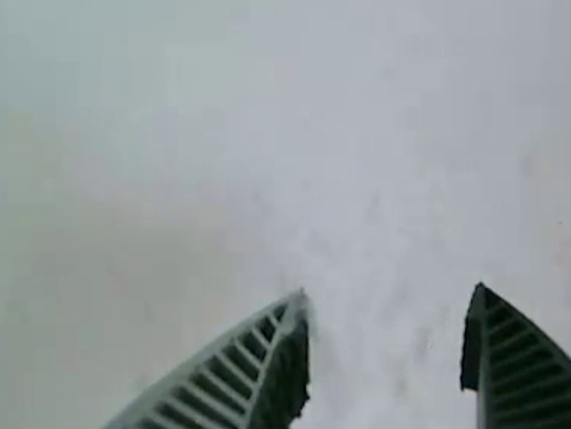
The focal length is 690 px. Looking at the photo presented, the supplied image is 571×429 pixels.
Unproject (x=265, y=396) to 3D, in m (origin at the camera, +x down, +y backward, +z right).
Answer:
(0.026, -0.103, -0.003)

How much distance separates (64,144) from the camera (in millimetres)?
250

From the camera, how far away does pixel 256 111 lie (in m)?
0.247

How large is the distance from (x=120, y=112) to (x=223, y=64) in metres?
0.041

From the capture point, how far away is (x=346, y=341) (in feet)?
0.730

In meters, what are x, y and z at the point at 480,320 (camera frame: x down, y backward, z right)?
(0.018, -0.117, 0.033)

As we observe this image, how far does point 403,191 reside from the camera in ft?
0.766

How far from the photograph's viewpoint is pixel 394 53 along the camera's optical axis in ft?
0.814

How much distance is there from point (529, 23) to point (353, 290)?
11.9 centimetres

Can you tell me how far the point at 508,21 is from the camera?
0.247 metres

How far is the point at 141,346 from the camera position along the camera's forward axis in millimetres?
228

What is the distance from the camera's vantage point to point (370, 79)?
246mm

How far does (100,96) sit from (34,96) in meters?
0.024

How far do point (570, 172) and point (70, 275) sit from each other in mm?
172

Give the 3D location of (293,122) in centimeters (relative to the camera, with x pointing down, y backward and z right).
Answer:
(-3.3, -24.4, 0.3)

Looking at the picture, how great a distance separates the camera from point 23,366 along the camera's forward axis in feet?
0.755

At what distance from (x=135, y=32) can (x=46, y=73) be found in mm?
36

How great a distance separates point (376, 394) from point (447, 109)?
0.100 m
